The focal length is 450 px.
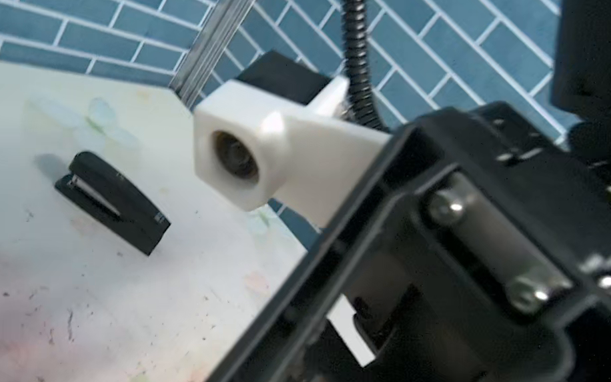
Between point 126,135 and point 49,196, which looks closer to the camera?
point 49,196

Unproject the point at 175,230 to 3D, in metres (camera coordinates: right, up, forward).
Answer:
(-0.138, -0.041, 0.471)

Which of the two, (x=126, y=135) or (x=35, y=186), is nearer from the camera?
(x=35, y=186)

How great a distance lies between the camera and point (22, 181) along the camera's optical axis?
0.38 m

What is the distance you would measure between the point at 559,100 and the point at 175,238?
1.285 ft

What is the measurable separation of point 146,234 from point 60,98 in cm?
20.2

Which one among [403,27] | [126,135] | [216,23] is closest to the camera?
[126,135]

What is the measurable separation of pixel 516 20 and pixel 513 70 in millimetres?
55

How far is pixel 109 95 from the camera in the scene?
57.7 centimetres

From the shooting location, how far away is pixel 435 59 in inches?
24.44

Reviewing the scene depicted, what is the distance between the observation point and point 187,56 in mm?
741

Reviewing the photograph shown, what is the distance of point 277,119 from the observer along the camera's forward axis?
0.412 ft

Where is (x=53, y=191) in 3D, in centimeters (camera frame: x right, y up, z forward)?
(-22.4, -0.2, 39.9)

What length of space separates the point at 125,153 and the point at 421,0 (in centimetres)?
42.1

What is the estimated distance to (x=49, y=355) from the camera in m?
0.29

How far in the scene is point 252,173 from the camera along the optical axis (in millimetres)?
135

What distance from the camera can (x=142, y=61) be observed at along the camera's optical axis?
26.86 inches

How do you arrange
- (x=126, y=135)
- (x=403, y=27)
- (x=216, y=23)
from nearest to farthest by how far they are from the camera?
(x=126, y=135)
(x=403, y=27)
(x=216, y=23)

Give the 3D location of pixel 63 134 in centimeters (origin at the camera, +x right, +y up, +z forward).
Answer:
(-24.6, 5.2, 46.3)

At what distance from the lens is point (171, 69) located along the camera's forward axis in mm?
743

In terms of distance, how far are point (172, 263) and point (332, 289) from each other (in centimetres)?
37.8

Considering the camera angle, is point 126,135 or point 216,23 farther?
point 216,23

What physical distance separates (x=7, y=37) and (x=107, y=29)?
4.75 inches
